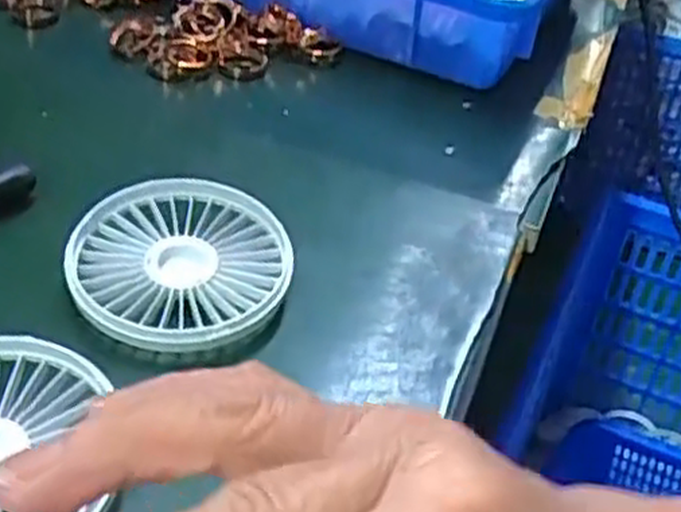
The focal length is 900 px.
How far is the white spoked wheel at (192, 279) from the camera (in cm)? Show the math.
Opposite edges: (62, 266), (295, 266)
Real span ~ 9.4 cm
Span in pixels = 295 - 62 = 233 px
Depth = focal length * real span / span in pixels = 900 * 9.4 / 233 = 36.3 cm
